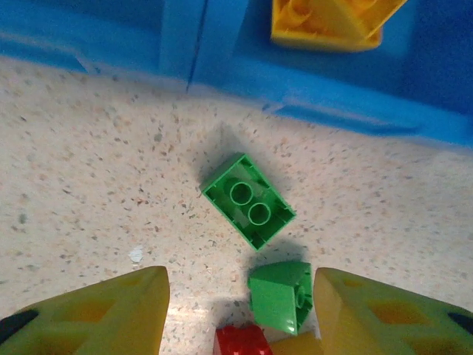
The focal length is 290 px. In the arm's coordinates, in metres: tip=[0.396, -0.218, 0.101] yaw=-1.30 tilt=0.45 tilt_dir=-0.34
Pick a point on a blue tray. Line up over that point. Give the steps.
Blue tray: at (222, 66)
Spot straight below the gripper: (203, 218)
Offset right in the image ~ 0.000 m
Offset up in the image ~ 0.074 m
Image right, in the arm's axes = (cos(yaw), sin(yaw)) = (cos(-1.30), sin(-1.30)) = (0.267, -0.964)
Image up, in the arm's axes = (-sin(yaw), cos(yaw)) = (0.964, 0.267)
Move = offset right * image right + offset up * image up = 0.000 * (0.267, -0.964) + 0.074 * (0.964, 0.267) = (0.071, 0.020) m
New position = tip + move = (0.396, -0.218) + (0.071, 0.020) = (0.467, -0.198) m
Distance to move = sqrt(0.071**2 + 0.020**2) = 0.074 m
Lined up before moving (within 0.02 m)? 0.074 >= 0.02, so no
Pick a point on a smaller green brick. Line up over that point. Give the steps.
Smaller green brick: at (279, 296)
Spot straight below the gripper: (203, 218)
Offset right in the image ~ 0.040 m
Offset up in the image ~ -0.042 m
Image right, in the arm's axes = (cos(yaw), sin(yaw)) = (cos(-1.30), sin(-1.30)) = (0.267, -0.964)
Image up, in the arm's axes = (-sin(yaw), cos(yaw)) = (0.964, 0.267)
Move = offset right * image right + offset up * image up = 0.040 * (0.267, -0.964) + (-0.042) * (0.964, 0.267) = (-0.030, -0.050) m
New position = tip + move = (0.396, -0.218) + (-0.030, -0.050) = (0.366, -0.268) m
Distance to move = sqrt((-0.030)**2 + (-0.050)**2) = 0.058 m
Lined up before moving (within 0.02 m)? 0.058 >= 0.02, so no
